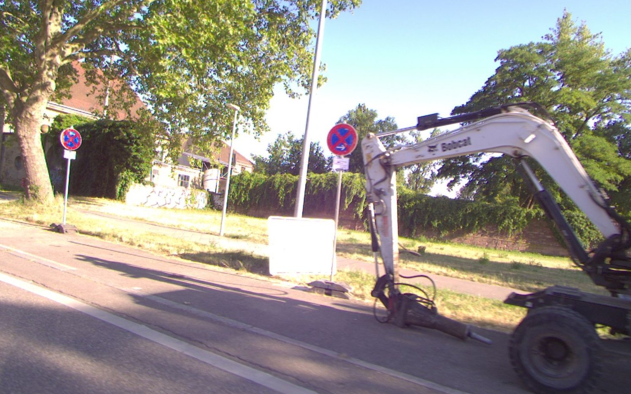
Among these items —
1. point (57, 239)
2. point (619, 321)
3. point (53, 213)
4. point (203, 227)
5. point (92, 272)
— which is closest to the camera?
point (619, 321)

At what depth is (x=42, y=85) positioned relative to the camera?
49.8 feet

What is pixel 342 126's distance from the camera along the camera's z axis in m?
7.81

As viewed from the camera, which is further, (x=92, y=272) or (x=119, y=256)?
(x=119, y=256)

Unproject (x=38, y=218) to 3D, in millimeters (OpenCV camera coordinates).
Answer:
(-9233, 697, 14028)

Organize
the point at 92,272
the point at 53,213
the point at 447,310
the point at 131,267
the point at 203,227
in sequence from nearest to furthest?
the point at 447,310, the point at 92,272, the point at 131,267, the point at 53,213, the point at 203,227

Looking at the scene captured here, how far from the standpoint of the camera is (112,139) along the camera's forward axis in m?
27.9

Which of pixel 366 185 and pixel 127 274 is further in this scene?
pixel 127 274

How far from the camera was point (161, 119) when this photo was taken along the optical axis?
74.9ft

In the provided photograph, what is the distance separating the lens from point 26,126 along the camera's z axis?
1540 cm

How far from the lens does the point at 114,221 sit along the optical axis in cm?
1655

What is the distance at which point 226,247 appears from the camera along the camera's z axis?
1266cm

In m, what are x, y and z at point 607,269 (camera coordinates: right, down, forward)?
(3.31, 0.79, 4.66)

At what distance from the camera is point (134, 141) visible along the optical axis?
28.2 meters

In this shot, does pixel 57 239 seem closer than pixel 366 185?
No

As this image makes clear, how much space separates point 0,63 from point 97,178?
1779 centimetres

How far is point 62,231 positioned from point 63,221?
6.62 ft

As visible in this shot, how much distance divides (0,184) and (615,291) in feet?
151

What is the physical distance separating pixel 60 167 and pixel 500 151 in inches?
1443

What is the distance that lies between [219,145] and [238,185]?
1642 centimetres

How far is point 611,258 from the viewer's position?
470 cm

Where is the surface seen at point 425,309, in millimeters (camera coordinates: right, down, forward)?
(1880, 1839, 6984)

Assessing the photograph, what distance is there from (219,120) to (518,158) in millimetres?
19368
